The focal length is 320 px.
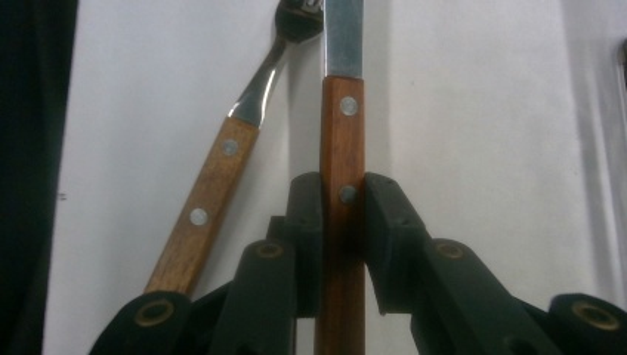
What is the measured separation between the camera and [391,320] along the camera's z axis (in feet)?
0.402

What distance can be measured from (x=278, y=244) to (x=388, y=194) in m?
0.033

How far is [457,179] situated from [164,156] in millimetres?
122

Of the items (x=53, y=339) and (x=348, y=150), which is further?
(x=53, y=339)

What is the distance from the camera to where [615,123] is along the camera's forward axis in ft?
0.474

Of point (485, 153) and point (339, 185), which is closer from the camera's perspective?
point (339, 185)

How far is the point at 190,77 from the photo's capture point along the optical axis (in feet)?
0.441

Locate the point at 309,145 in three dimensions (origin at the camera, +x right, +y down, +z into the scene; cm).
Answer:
(-0.1, -1.3, 13.4)

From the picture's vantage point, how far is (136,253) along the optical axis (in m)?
0.124

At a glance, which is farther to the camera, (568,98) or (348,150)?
(568,98)

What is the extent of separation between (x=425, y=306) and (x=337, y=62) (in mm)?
72

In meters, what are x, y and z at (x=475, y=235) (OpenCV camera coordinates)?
(0.068, 0.024, 0.134)

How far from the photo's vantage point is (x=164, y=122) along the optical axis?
0.131 m

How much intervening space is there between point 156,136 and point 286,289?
101 millimetres

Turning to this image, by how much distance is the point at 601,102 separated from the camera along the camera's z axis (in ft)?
0.477

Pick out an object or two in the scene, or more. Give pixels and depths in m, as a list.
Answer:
- knife [342, 148]: 0.096 m

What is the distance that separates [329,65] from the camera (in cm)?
10.0

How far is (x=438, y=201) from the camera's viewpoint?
135 mm
